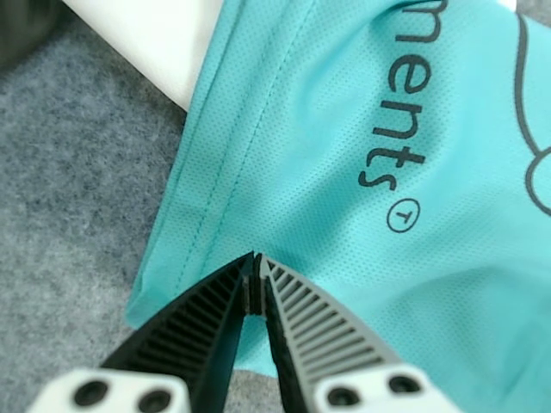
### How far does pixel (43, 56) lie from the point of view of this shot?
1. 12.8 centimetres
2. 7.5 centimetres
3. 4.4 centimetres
1

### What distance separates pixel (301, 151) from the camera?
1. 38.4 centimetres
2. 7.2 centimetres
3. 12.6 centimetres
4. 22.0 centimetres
3

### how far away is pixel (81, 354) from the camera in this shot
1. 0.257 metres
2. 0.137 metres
2

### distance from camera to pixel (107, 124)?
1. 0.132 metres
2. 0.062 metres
1

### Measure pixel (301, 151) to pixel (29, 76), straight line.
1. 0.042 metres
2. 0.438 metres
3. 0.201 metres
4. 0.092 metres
4

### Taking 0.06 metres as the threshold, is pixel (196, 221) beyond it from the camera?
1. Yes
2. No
1

